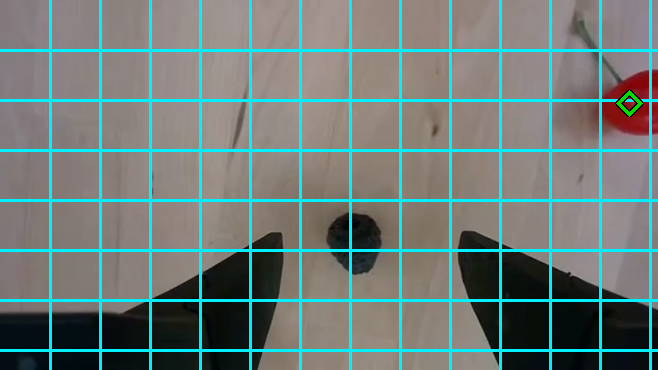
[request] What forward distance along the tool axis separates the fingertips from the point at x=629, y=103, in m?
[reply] 0.037
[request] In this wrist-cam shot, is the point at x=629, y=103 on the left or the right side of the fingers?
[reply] right
